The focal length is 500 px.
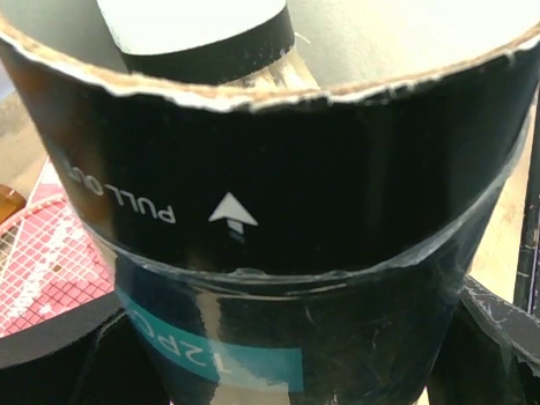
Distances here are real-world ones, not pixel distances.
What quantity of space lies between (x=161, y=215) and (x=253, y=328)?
0.02 meters

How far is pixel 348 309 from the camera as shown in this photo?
0.219 feet

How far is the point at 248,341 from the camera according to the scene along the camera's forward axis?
7.2 centimetres

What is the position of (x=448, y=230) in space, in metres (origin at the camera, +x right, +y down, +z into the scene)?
(0.023, 0.004, 0.062)

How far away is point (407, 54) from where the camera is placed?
9.6cm

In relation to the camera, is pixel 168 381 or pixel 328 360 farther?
pixel 168 381

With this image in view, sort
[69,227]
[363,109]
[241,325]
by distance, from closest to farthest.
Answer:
[363,109], [241,325], [69,227]

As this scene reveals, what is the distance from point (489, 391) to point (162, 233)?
7.1cm

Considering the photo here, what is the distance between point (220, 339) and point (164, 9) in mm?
51

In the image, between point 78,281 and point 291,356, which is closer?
point 291,356

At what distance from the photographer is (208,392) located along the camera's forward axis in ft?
0.29

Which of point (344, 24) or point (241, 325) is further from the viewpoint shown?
point (344, 24)

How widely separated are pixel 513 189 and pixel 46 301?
479 millimetres

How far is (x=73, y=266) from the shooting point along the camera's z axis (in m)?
0.49

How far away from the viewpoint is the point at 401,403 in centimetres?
10.0

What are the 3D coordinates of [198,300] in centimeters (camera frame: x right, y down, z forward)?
(-0.9, 1.3, 6.7)

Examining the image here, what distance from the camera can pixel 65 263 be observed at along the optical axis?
49.4 centimetres

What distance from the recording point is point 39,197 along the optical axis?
21.93 inches

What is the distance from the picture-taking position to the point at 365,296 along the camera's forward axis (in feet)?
0.21

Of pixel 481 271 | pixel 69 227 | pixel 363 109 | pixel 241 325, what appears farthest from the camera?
pixel 69 227

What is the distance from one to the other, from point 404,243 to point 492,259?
1.505 ft

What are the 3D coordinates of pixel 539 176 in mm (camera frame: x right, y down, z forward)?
(308, -29, 531)

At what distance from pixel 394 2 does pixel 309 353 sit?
6.7cm
